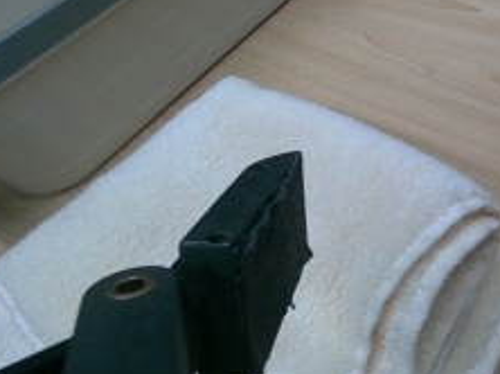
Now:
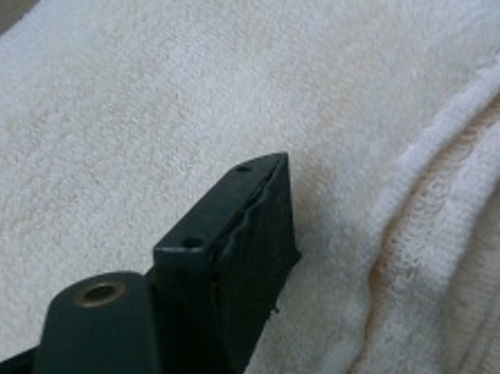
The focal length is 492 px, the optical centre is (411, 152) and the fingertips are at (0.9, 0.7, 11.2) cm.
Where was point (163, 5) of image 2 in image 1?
[237, 156]
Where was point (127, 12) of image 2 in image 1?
[214, 160]
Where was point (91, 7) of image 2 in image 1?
[191, 155]
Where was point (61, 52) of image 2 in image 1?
[173, 187]
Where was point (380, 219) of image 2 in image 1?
[382, 298]
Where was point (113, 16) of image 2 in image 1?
[206, 162]
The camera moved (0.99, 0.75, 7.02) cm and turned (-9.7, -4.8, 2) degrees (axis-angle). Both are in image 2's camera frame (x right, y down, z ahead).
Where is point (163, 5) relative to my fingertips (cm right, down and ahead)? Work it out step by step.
In image 1: (237, 156)
Lens distortion: small
Corrected for the turn = (237, 156) rotated by (9.7, 4.8, -2) degrees = (279, 78)
Parallax in x = 279 - 163 = 116 px
Pixels from centre = 279 - 411 = -132 px
Depth = (focal length * move right - pixels from centre * move ahead) / parallax = (492 * 0.99 - (-132) * 7.02) / 116 = (487.08 - (-926.64)) / 116 = 1413.72 / 116 = 12.2 cm
Right of the camera = (x - centre x) * depth / focal length = (163 - 411) * 12.2 / 492 = -6.1 cm
Down from the camera = (y - centre y) * depth / focal length = (5 - 152) * 12.2 / 492 = -3.6 cm
From the fingertips = (right, down, depth) - fingertips = (-6.1, -3.6, 12.2) - (0.9, 0.7, 11.2) = (-7.0, -4.3, 1.0) cm
Between the fingers? no
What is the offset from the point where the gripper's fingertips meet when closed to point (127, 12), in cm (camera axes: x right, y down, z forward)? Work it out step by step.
In image 1: (214, 160)
Lens distortion: small
Corrected for the turn = (214, 160) rotated by (9.7, 4.8, -2) degrees = (258, 83)
Parallax in x = 258 - 127 = 131 px
Pixels from centre = 258 - 411 = -153 px
Depth = (focal length * move right - pixels from centre * move ahead) / parallax = (492 * 0.99 - (-153) * 7.02) / 131 = (487.08 - (-1074.06)) / 131 = 1561.14 / 131 = 11.9 cm
Right of the camera = (x - centre x) * depth / focal length = (127 - 411) * 11.9 / 492 = -6.9 cm
Down from the camera = (y - centre y) * depth / focal length = (12 - 152) * 11.9 / 492 = -3.4 cm
From the fingertips = (right, down, depth) - fingertips = (-6.9, -3.4, 11.9) - (0.9, 0.7, 11.2) = (-7.8, -4.1, 0.7) cm
Between the fingers? no
